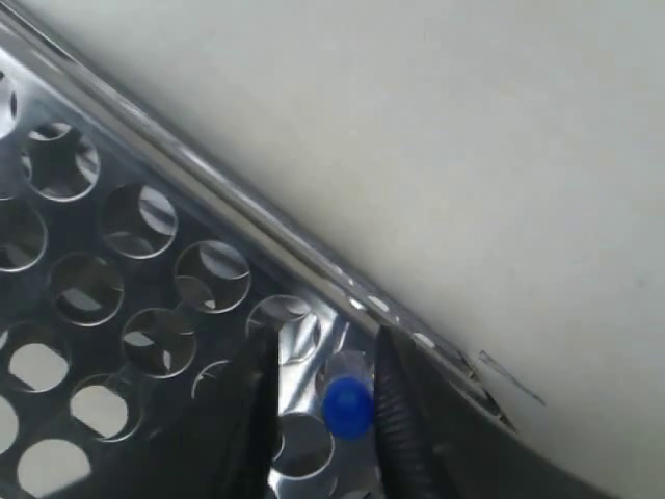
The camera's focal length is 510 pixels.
Operator: Is the blue cap seen at <348, 405> out past 5.1 centimeters from the camera? Answer yes or no.
Robot: Yes
Operator: Is the point at <383, 332> out past 5 centimeters from the camera? Answer yes or no.
Robot: Yes
Operator: Is the point at <658, 121> out past 10 centimeters from the camera? Answer yes or no.
Robot: Yes
Operator: Is the point at <361, 384> out past 6 centimeters from the camera? Answer yes or no.
Robot: Yes
Operator: Is the point at <88, 481> out past 10 centimeters from the camera? Answer yes or no.
Robot: No
Operator: Is the point at <307, 384> out past 8 centimeters from the camera? Answer yes or no.
Robot: Yes
Operator: How far away from the viewer does the point at <163, 479> sit in centimetres?
Robot: 6.1 centimeters
Operator: Estimate the camera's range to the point at <436, 382>. Report lengths in centimetres.
Robot: 9.2 centimeters
